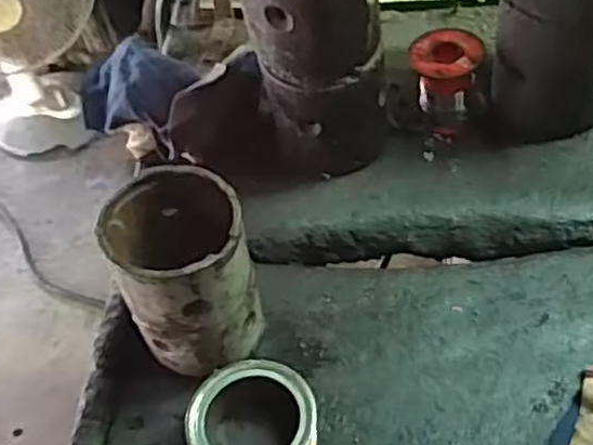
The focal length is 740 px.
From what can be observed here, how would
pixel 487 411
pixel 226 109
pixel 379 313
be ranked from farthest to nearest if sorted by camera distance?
pixel 226 109
pixel 379 313
pixel 487 411

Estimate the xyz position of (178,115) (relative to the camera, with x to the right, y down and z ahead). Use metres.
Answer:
(-0.074, -0.069, 0.506)

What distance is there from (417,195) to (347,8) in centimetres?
14.1

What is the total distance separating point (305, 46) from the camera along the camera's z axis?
427 mm

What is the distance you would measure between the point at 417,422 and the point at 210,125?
24.9 centimetres

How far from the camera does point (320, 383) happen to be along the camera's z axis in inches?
16.78

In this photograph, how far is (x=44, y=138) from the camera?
2015mm

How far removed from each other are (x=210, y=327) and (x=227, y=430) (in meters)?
0.062

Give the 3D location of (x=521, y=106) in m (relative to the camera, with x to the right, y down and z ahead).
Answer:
(0.161, -0.083, 0.512)

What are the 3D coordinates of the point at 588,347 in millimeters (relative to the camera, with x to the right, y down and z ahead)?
(175, 74, 415)

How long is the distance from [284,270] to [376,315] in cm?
6.8

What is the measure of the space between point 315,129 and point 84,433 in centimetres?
22.7

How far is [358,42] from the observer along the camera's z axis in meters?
0.441

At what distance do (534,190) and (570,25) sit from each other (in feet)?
0.360

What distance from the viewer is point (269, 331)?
45.2cm

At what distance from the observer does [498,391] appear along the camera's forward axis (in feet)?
1.338

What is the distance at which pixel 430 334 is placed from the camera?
17.20 inches

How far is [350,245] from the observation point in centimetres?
50.5

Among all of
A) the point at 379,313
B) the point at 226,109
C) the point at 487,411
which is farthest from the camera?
the point at 226,109

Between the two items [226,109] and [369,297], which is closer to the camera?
[369,297]

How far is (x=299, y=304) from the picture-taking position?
460mm

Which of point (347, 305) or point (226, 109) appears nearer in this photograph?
point (347, 305)

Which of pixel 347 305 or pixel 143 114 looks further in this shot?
pixel 143 114
